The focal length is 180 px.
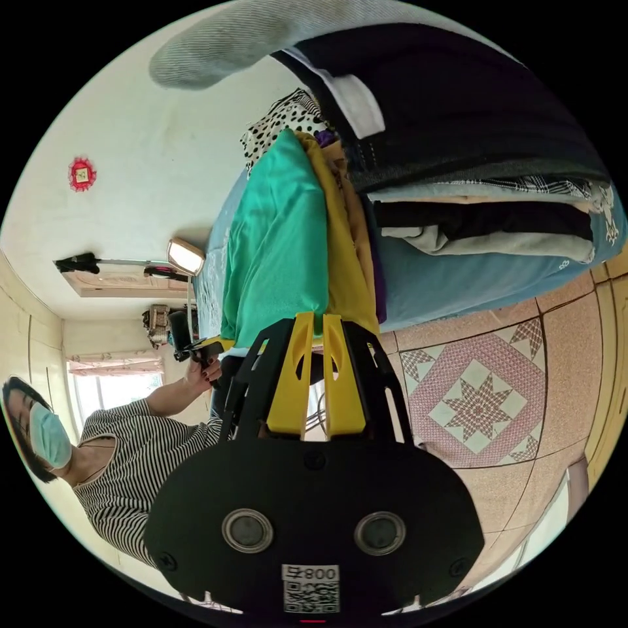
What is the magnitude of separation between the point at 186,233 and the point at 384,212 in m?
1.745

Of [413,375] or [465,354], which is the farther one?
[413,375]

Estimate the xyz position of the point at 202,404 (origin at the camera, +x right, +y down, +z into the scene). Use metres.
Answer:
(-2.422, 1.801, 3.220)

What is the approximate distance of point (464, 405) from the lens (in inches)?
23.43

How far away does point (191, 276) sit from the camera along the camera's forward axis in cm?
170.7

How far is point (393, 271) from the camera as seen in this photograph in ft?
0.800

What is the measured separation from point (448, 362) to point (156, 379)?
4474mm

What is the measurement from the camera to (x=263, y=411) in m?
0.063

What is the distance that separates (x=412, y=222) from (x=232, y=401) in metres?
0.211

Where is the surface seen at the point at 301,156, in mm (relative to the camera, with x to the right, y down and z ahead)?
(-22, -252, 216)

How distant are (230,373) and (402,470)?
1005 millimetres

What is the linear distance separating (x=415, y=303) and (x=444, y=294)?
1.74 inches

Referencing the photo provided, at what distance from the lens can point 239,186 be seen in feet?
2.847

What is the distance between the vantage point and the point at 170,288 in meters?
2.239

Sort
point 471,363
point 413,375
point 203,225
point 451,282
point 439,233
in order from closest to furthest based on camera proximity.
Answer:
point 439,233
point 451,282
point 471,363
point 413,375
point 203,225

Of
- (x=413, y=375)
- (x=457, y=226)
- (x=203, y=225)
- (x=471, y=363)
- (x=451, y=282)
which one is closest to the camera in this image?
(x=457, y=226)

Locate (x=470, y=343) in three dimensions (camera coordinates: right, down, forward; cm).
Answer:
(63.0, 9.8, 59.2)

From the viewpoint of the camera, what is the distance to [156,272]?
1527 mm

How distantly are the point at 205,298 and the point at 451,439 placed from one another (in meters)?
1.912

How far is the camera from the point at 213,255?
121.6 cm

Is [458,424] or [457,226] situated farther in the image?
[458,424]

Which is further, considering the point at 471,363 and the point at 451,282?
the point at 471,363

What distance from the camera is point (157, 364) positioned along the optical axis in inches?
109.04
